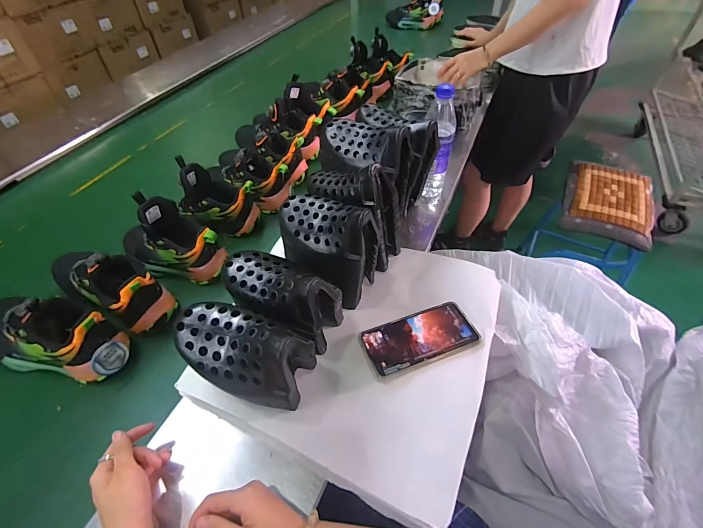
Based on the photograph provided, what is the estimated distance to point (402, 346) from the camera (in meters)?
0.487

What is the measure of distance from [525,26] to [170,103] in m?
1.047

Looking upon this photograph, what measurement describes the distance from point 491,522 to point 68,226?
1.148 metres

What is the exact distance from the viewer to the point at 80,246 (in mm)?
855

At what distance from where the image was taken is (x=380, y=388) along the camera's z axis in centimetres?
46.0

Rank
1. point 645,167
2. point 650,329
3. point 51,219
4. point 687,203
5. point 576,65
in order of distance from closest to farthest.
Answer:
point 650,329
point 51,219
point 576,65
point 687,203
point 645,167

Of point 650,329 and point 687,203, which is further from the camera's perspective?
point 687,203

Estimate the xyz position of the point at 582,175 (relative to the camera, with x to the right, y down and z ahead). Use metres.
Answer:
(0.729, -0.279, 1.127)

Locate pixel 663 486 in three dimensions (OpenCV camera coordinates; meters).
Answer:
(0.562, 0.401, 0.650)

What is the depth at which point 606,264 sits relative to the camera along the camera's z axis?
43.58 inches

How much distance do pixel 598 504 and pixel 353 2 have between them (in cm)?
252.0

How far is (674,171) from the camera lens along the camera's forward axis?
1541mm

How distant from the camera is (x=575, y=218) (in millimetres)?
1028

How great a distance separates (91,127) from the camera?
101.3 cm

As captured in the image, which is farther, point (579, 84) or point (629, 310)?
point (579, 84)

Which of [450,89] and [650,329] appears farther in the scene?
[650,329]

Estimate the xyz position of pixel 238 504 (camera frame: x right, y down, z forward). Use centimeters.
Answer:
(-11.7, 24.8, 36.5)

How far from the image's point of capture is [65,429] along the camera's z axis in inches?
19.91

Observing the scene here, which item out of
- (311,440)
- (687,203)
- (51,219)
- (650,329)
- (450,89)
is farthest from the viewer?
(687,203)

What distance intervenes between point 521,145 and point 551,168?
3.105ft

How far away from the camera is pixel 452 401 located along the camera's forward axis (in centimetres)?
44.7

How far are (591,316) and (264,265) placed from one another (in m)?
0.676

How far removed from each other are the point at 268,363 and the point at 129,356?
1.133ft
